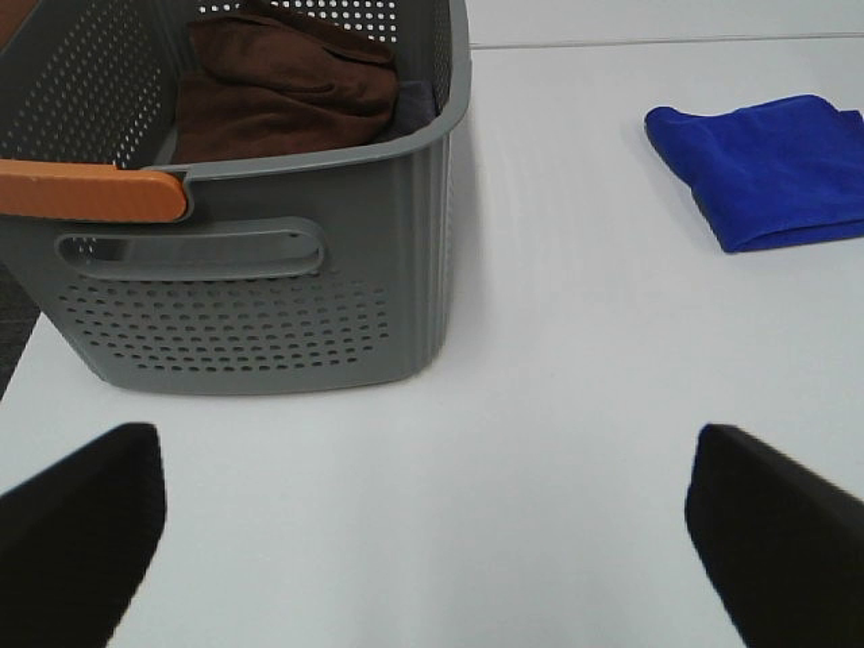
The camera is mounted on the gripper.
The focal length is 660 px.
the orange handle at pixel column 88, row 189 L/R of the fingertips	left
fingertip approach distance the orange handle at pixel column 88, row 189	16.5 centimetres
